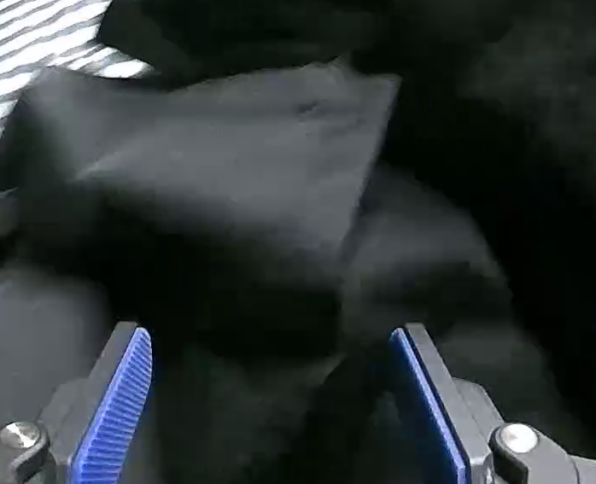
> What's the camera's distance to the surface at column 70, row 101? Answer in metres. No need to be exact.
about 0.20 metres
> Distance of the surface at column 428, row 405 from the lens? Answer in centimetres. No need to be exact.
about 9 centimetres
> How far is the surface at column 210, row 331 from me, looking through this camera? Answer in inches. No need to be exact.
about 6 inches
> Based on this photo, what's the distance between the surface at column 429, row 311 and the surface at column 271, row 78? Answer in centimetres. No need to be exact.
about 10 centimetres
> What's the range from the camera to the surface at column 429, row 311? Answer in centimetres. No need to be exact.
about 15 centimetres
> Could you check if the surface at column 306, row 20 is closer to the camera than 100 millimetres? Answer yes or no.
no
